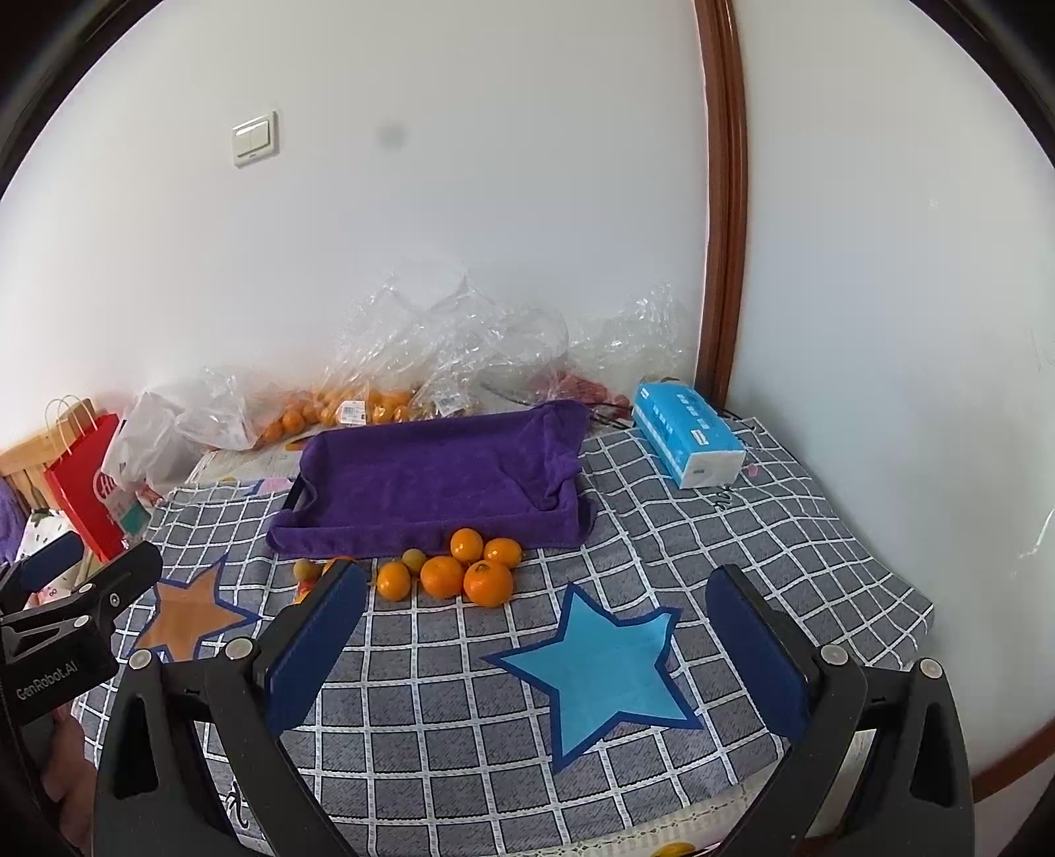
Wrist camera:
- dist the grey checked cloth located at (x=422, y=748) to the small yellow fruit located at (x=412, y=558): 0.181 metres
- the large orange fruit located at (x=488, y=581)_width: 0.044 metres
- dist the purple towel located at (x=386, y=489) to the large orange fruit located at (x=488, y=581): 0.208 metres
